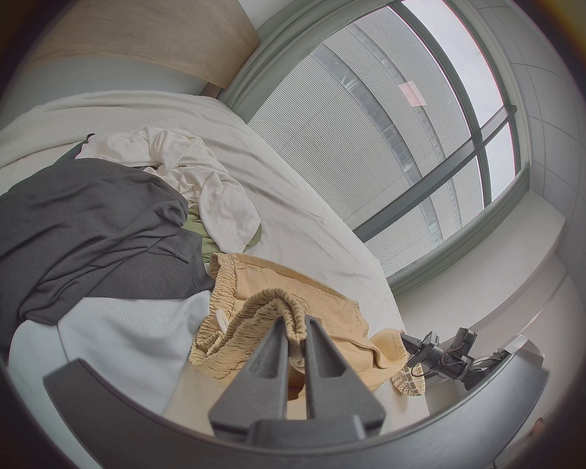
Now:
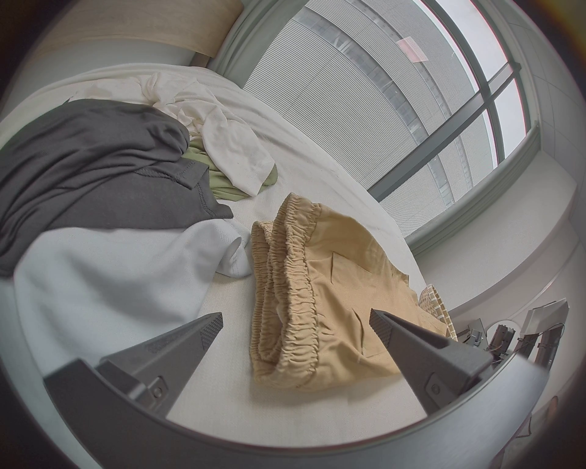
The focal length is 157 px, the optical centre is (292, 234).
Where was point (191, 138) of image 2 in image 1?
[190, 206]
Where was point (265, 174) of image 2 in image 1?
[249, 237]
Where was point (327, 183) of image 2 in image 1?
[308, 234]
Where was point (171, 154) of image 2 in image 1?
[173, 228]
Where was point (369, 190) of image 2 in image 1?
[358, 228]
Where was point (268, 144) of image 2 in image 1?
[259, 196]
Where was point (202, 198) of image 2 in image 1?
[195, 270]
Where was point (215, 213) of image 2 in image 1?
[203, 286]
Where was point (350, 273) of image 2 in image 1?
hidden
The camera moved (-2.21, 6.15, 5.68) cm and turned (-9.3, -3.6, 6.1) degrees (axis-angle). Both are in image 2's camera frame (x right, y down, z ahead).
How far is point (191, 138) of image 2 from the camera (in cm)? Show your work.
Same point in image 1: (190, 206)
Lens distortion: too large to triangulate
Estimated depth ≈ 16.5 cm
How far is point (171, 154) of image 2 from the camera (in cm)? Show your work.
Same point in image 1: (173, 228)
Lens distortion: too large to triangulate
Estimated depth ≈ 12.5 cm
